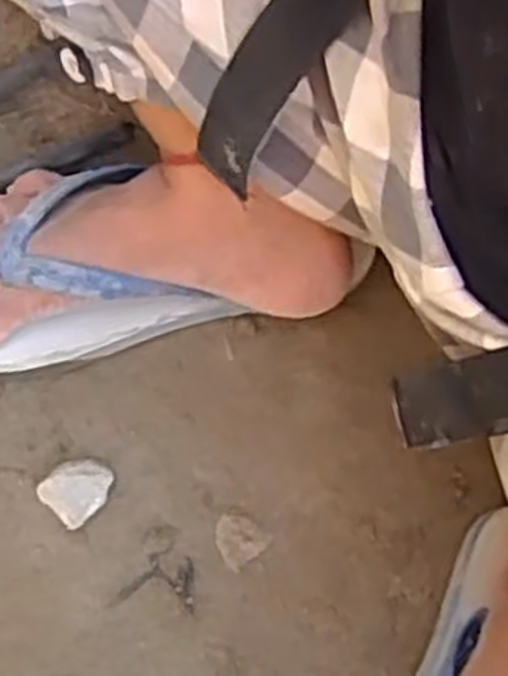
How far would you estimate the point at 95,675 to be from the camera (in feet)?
1.690

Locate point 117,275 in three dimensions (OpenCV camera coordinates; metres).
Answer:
(-0.070, -0.032, 0.524)

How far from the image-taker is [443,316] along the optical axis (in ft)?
1.234

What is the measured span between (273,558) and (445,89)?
0.287 metres

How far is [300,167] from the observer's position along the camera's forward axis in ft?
1.491

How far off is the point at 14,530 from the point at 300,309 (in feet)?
0.633

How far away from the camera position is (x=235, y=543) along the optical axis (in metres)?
0.548

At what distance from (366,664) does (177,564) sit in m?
0.110

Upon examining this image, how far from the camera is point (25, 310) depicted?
20.70 inches

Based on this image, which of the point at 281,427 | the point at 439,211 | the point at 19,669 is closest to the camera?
the point at 439,211

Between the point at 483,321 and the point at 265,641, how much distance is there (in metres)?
0.247

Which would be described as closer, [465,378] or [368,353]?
[465,378]

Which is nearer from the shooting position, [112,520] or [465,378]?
[465,378]

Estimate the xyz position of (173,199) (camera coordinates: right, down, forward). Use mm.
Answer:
(-40, -69, 510)

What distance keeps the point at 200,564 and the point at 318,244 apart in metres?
0.178

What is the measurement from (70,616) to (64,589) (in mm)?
14

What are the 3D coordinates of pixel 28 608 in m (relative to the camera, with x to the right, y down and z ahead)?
(-0.117, 0.141, 0.526)

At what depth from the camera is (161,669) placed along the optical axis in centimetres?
52.1

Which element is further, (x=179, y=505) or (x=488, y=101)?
(x=179, y=505)

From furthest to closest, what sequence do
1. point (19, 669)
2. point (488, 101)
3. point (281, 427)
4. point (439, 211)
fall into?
point (281, 427) > point (19, 669) > point (439, 211) > point (488, 101)

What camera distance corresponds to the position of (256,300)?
54.6 cm

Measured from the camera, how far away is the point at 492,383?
37.4cm

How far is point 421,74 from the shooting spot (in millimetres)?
349
